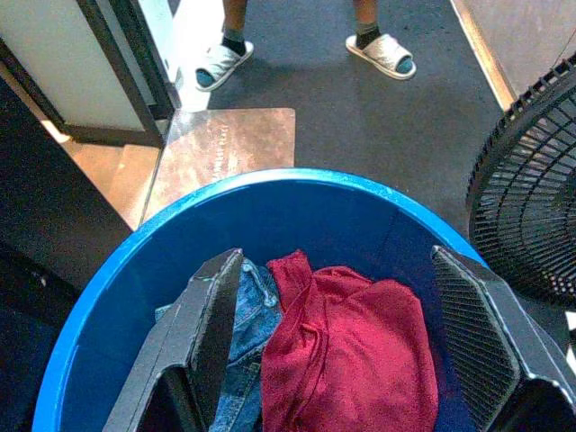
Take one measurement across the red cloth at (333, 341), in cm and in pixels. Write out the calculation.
True span ≈ 14.1 cm
Edge pixels: (269, 341), (427, 341)
Span in pixels = 427 − 269 = 158 px
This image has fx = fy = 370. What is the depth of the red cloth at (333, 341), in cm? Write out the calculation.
Depth = focal length × true span / span in pixels = 370 × 14.1 / 158 = 33.0 cm
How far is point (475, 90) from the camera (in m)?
1.152
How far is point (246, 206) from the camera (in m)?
0.328
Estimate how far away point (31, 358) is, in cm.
23.5
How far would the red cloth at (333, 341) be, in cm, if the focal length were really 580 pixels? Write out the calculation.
Depth = focal length × true span / span in pixels = 580 × 14.1 / 158 = 51.8 cm
